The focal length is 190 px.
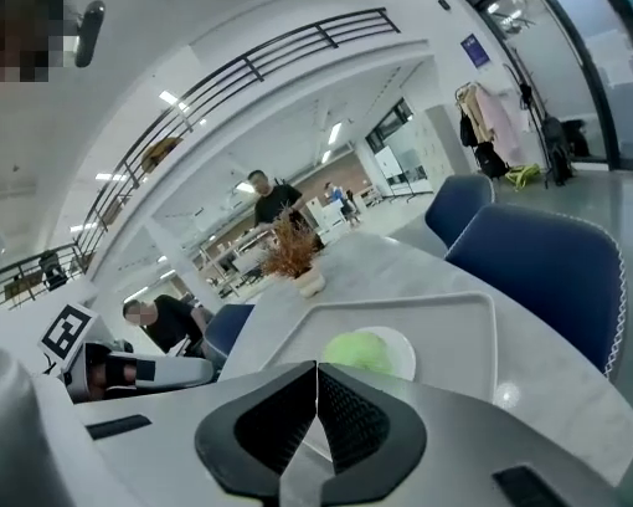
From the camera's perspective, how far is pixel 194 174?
95.88 inches

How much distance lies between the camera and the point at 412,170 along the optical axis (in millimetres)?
4805

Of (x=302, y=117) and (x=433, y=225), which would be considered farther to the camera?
(x=302, y=117)

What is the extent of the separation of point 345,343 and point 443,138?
13.244 feet

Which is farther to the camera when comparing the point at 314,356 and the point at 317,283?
the point at 317,283

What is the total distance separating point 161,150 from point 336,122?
370.5cm

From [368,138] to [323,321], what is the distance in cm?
637.6

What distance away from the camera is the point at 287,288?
829mm

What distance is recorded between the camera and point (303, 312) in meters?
0.55

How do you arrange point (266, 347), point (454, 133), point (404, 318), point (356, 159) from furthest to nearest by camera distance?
1. point (356, 159)
2. point (454, 133)
3. point (266, 347)
4. point (404, 318)

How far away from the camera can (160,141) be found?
7.696 feet

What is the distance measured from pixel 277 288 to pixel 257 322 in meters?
0.26

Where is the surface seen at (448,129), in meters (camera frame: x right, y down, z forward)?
(2.350, -2.289, 2.729)

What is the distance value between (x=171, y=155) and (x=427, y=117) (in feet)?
13.43

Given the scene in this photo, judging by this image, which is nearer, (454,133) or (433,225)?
(433,225)

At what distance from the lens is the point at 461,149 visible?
280.9cm

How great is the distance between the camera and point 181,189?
2576 millimetres

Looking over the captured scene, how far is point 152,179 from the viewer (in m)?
2.20

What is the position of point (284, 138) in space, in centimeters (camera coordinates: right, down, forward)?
(-65.3, -241.8, 367.1)

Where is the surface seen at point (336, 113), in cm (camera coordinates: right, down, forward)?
(43.8, -305.7, 367.6)

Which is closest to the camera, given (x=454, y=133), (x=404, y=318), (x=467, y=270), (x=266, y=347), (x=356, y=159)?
(x=404, y=318)

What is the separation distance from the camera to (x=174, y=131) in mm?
2396

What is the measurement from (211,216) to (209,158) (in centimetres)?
81.4
